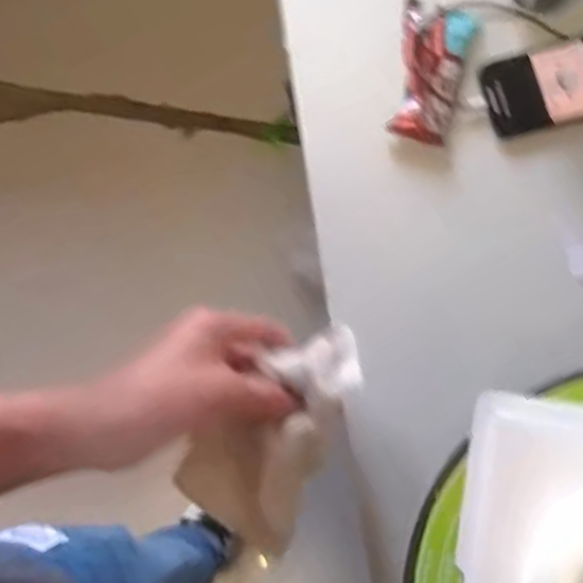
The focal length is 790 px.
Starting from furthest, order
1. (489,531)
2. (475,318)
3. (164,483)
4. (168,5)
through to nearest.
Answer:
1. (168,5)
2. (164,483)
3. (475,318)
4. (489,531)

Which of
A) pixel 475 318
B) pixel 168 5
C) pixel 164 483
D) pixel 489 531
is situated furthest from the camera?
pixel 168 5

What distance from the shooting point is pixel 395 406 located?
2.320 feet

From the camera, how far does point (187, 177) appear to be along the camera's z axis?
1611 mm

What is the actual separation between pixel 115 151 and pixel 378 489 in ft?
3.736

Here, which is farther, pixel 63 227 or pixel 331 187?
pixel 63 227

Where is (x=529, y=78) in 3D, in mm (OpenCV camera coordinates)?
(209, -187, 661)

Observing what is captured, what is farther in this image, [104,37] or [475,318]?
[104,37]

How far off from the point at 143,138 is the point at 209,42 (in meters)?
0.237

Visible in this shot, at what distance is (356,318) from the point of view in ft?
2.336

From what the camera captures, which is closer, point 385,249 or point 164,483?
point 385,249

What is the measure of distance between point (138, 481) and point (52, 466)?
883 mm

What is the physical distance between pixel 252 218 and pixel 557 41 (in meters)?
0.981

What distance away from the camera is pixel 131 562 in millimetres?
671

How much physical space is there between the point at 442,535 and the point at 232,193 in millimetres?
1174

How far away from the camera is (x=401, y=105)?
0.672m

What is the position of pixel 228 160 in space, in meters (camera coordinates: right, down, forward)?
(-0.124, -0.263, 1.583)

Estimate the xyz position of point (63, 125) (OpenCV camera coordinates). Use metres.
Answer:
(-0.461, -0.341, 1.645)

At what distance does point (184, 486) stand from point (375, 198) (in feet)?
0.954

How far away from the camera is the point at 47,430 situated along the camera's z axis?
1.509 ft

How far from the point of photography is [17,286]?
1696 millimetres

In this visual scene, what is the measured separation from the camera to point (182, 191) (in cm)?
162.0

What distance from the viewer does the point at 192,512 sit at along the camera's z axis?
4.529 ft
